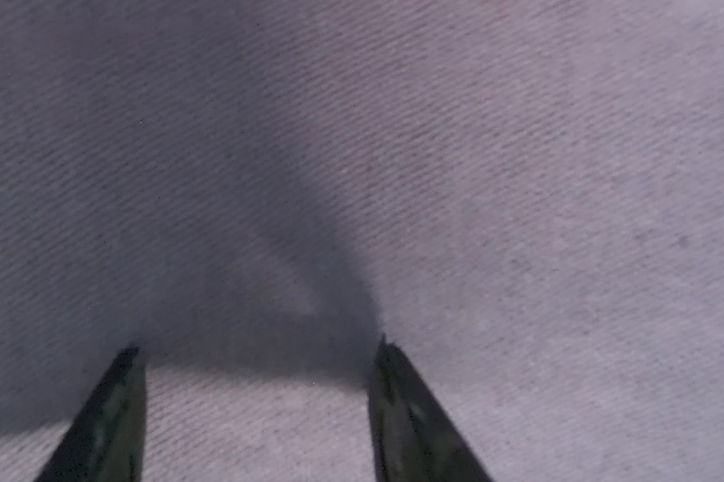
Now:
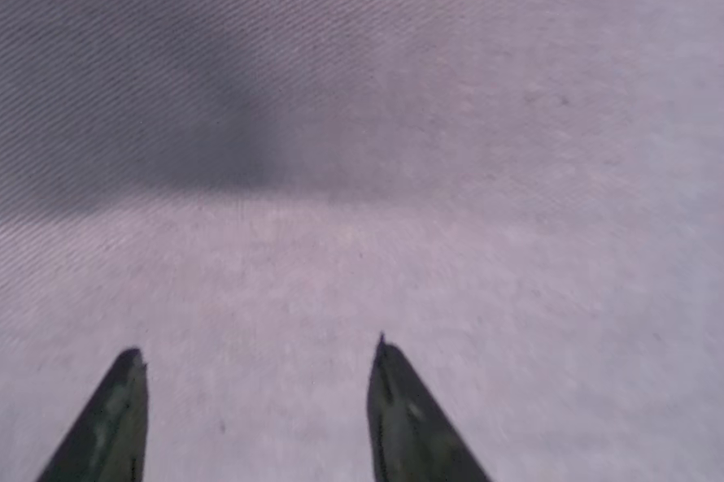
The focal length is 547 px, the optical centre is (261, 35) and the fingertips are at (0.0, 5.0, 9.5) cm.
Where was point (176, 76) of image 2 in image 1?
[184, 208]
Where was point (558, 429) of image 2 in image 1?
out of view
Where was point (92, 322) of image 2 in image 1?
out of view
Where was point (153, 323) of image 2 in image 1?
out of view
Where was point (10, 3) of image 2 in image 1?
out of view
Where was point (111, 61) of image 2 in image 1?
[93, 190]
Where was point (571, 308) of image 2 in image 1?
out of view
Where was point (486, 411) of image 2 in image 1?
out of view
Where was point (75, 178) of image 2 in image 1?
[41, 339]
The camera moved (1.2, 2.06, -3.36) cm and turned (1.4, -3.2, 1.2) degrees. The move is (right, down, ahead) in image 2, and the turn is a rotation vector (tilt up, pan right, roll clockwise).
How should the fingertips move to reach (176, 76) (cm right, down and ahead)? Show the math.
Match in image 1: (184, 208)
Lens distortion: small
Without the rotation = (184, 208) rotated by (-1.4, 3.2, -1.2) degrees = (218, 223)
Parallax in y = 223 - 76 = 147 px
Pixels from centre = 223 - 35 = 188 px
Depth = (focal length * move down - pixels from centre * move ahead) / parallax = (547 * 2.06 - 188 * (-3.36)) / 147 = (1126.82 - (-631.68)) / 147 = 1758.5 / 147 = 12.0 cm
Right of the camera = (x - centre x) * depth / focal length = (176 - 261) * 12.0 / 547 = -1.9 cm
Down from the camera = (y - centre y) * depth / focal length = (76 - 35) * 12.0 / 547 = 0.9 cm
From the fingertips = (right, down, depth) - fingertips = (-1.9, 0.9, 12.0) - (0.0, 5.0, 9.5) = (-1.9, -4.1, 2.5) cm
Between the fingers? no
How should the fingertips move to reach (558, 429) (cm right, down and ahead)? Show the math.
Match in image 1: out of view, so can't triangulate
Depth ≈ 14.1 cm
Right of the camera ≈ 7.7 cm
Down from the camera ≈ 9.5 cm
From the fingertips = (right, down, depth) - fingertips = (7.7, 9.5, 14.1) - (0.0, 5.0, 9.5) = (7.7, 4.5, 4.6) cm
Between the fingers? no
